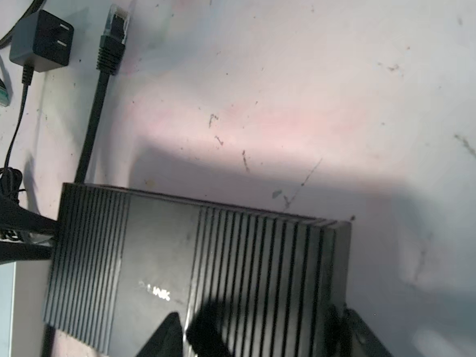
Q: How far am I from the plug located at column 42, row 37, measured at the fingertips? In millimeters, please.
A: Around 259 millimetres.
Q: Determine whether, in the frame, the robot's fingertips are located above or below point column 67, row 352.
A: Above.
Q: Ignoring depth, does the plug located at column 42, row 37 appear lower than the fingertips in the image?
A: No.
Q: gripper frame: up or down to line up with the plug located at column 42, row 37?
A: Up.
